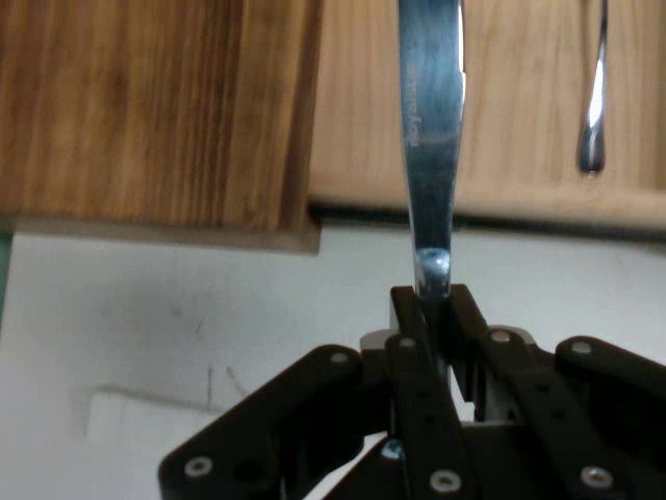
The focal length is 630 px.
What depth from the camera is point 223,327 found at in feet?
1.661

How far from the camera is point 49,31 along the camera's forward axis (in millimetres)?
401

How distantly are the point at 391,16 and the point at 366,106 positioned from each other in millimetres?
77

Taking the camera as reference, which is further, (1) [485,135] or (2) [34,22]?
(1) [485,135]

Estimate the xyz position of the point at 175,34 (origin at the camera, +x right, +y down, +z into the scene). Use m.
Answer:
(-0.099, -0.134, 0.398)

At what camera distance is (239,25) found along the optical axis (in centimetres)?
39.6

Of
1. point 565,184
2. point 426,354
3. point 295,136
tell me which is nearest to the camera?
point 426,354

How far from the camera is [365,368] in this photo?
0.148 metres

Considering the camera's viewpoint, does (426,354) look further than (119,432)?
No

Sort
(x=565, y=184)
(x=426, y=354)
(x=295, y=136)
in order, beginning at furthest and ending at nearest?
(x=565, y=184), (x=295, y=136), (x=426, y=354)

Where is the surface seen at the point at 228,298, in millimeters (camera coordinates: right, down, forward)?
(-85, 40, 508)

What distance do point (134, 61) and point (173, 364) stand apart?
236 millimetres

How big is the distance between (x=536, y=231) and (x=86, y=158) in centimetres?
33.7

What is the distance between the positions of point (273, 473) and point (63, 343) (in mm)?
461

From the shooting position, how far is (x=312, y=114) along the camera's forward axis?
0.407 metres

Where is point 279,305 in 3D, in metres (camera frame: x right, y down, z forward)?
(-0.044, 0.046, 0.505)

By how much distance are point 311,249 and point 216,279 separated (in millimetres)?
84

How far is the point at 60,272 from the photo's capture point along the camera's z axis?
0.518 m

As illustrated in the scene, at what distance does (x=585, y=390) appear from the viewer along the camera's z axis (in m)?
0.142

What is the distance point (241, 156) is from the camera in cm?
38.7

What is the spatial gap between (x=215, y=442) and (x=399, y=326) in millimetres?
68

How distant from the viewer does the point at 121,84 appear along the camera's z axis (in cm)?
39.5

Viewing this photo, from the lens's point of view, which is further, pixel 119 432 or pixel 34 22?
pixel 119 432
